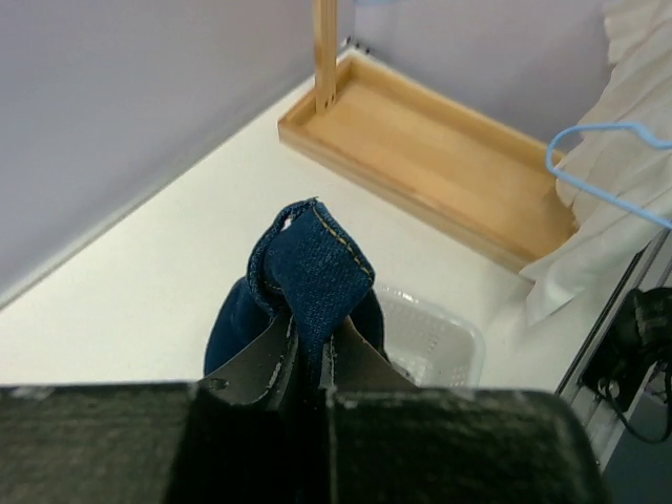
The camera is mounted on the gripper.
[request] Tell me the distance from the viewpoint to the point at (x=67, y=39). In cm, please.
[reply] Approximately 50.6cm.
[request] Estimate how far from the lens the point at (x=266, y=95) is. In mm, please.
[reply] I'd estimate 836mm.
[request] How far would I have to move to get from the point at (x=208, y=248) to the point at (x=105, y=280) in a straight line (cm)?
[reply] ~16.7cm
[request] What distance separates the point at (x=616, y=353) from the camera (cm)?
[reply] 59.8cm, roughly.
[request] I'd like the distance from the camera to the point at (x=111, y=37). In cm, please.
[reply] About 54.5cm from the camera.
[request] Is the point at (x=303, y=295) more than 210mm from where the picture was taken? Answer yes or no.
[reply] No
